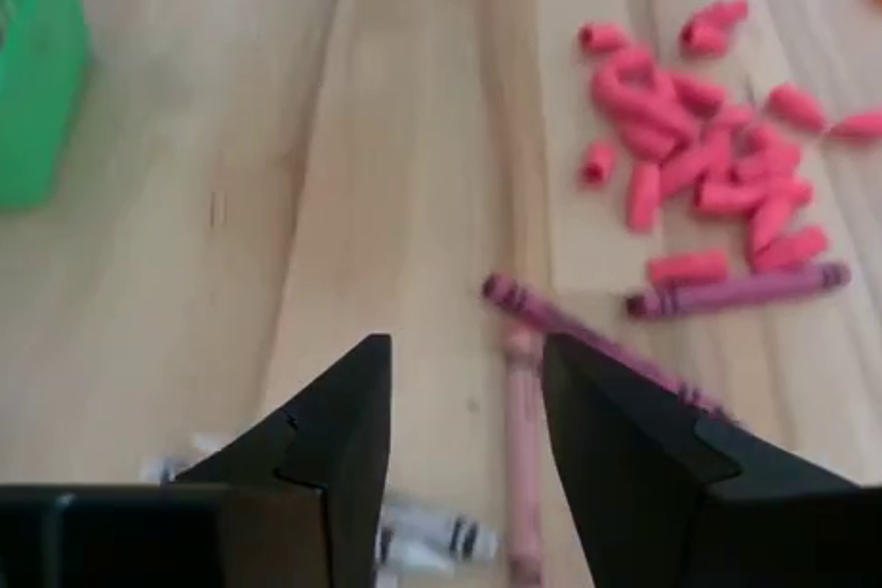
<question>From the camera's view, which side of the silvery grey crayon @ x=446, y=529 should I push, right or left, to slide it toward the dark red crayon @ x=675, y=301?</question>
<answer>Left</answer>
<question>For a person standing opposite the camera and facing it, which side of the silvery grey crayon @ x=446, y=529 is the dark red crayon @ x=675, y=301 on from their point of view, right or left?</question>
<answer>Left</answer>
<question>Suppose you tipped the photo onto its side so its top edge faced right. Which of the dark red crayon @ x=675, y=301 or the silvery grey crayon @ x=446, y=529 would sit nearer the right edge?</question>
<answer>The dark red crayon</answer>
